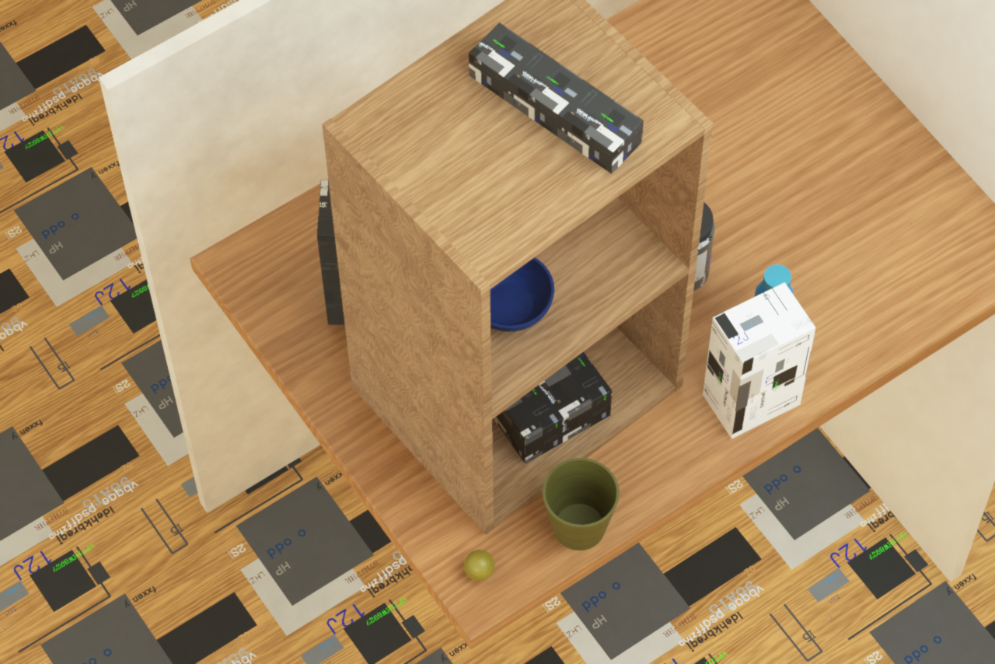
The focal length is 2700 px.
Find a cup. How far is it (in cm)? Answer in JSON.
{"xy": [580, 501], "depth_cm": 297.7}
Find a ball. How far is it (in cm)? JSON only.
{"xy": [479, 565], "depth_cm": 291.5}
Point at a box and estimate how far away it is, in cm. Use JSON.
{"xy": [758, 360], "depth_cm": 287.9}
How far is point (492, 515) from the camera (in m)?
2.935
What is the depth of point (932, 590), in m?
3.896
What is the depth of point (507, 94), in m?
2.582
